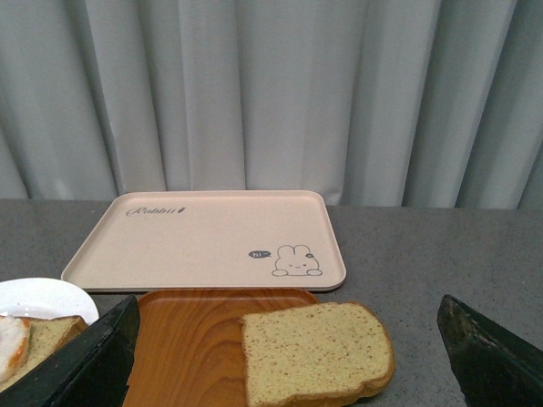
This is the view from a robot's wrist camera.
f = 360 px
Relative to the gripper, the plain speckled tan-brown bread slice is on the right.
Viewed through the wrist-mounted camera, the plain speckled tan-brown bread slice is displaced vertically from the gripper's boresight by 8.4 inches down.
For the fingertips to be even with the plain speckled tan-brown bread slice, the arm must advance 6.3 inches.
